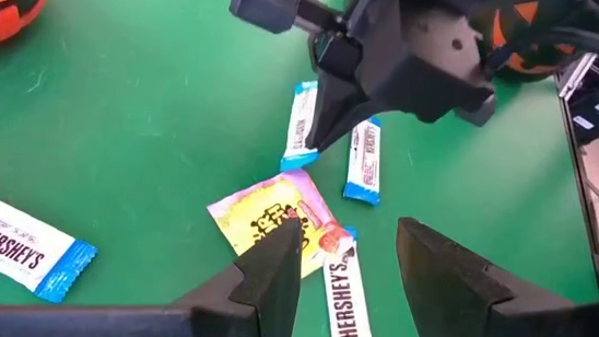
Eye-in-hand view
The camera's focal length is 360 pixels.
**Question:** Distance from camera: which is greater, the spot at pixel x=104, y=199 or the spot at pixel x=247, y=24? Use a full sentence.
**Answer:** Ranking the spot at pixel x=104, y=199 and the spot at pixel x=247, y=24 by depth, the farther comes out as the spot at pixel x=247, y=24.

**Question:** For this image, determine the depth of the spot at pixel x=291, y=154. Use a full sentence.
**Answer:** Looking through the camera, the spot at pixel x=291, y=154 is about 282 mm away.

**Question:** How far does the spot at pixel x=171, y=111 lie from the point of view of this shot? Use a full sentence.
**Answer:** The depth at the spot at pixel x=171, y=111 is 274 mm.

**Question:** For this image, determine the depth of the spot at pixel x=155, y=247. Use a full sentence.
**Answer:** The distance between the camera and the spot at pixel x=155, y=247 comes out to 226 mm.

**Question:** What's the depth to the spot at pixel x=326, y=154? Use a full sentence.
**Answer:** The camera sees the spot at pixel x=326, y=154 at a depth of 309 mm.

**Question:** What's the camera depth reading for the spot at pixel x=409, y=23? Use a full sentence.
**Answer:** Relative to the camera, the spot at pixel x=409, y=23 sits at a depth of 161 mm.

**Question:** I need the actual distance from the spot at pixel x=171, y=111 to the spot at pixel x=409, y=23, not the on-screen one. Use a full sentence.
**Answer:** In the real scene, the spot at pixel x=171, y=111 and the spot at pixel x=409, y=23 are separated by 187 mm, point to point.

